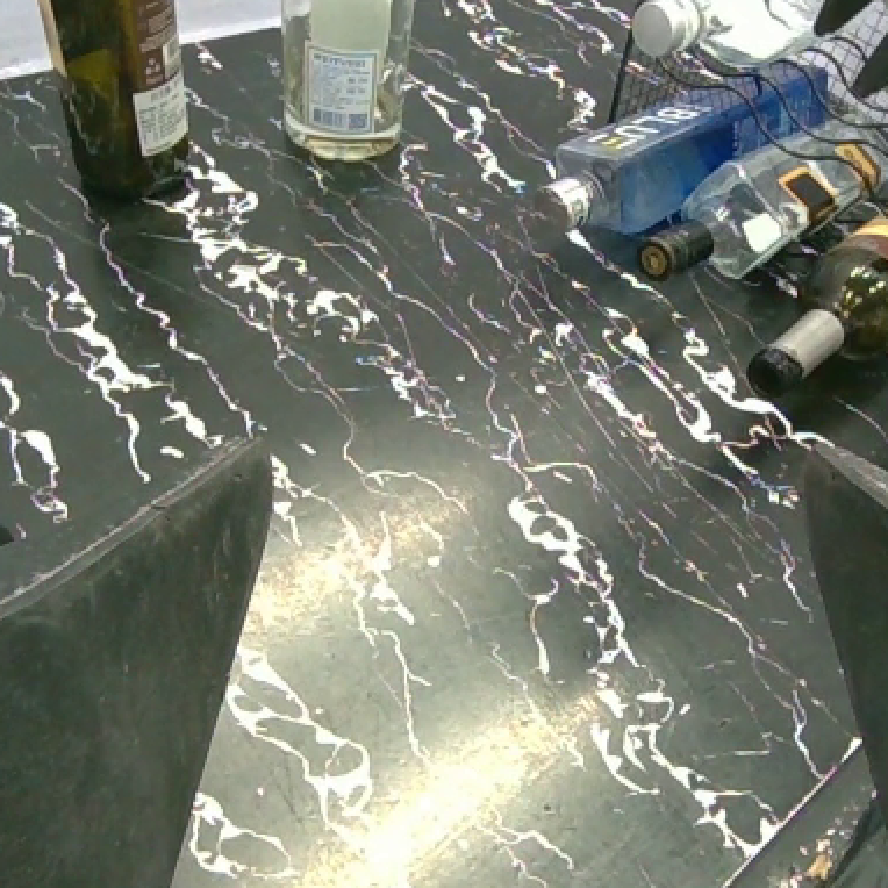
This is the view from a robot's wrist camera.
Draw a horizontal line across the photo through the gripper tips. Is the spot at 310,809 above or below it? below
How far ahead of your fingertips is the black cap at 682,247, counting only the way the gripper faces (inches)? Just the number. 13.0
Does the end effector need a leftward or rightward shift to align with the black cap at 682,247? right
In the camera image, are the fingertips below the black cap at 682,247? yes
